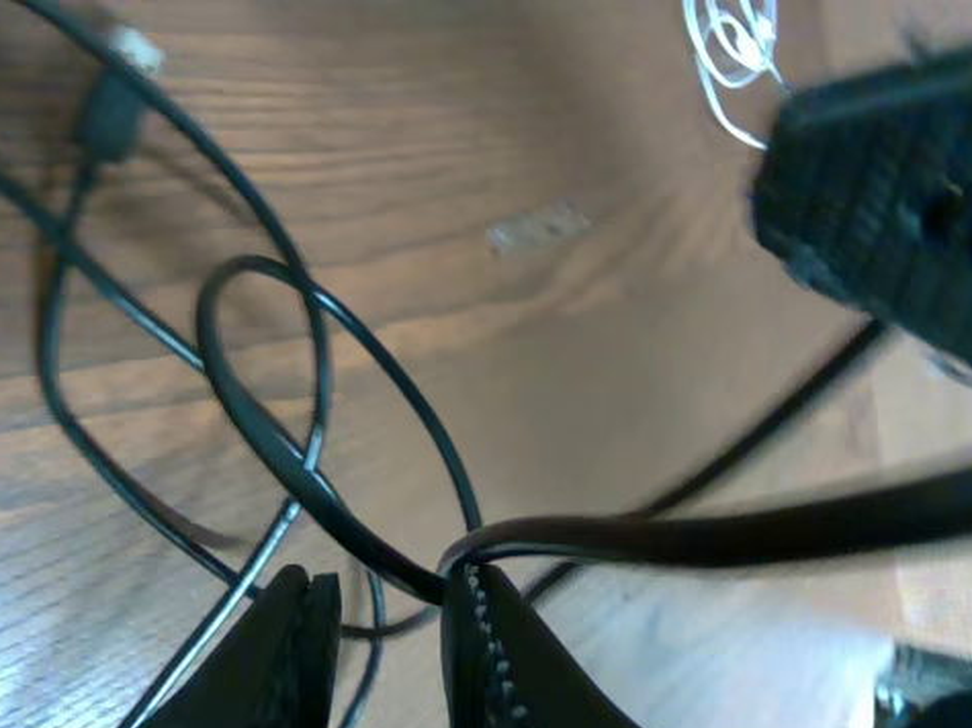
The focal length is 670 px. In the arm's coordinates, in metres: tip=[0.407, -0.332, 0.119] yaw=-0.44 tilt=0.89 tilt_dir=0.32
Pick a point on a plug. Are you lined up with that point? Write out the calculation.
Plug: at (107, 131)
Spot straight below the gripper: (96, 520)
Error right in the picture ≈ -0.009 m
Error up in the picture ≈ 0.106 m
Picture right, in the arm's axes = (cos(yaw), sin(yaw)) = (cos(-0.44), sin(-0.44)) = (0.905, -0.426)
Picture up, in the arm's axes = (-sin(yaw), cos(yaw)) = (0.426, 0.905)
Move = error right · picture right + error up · picture up = -0.009 · (0.905, -0.426) + 0.106 · (0.426, 0.905) = (0.037, 0.100) m
Goal = tip + move = (0.407, -0.332) + (0.037, 0.100) = (0.444, -0.232) m
Distance to move = √(0.037² + 0.100²) = 0.107 m
Lined up (within 0.02 m)? 0.107 ≥ 0.02, so no
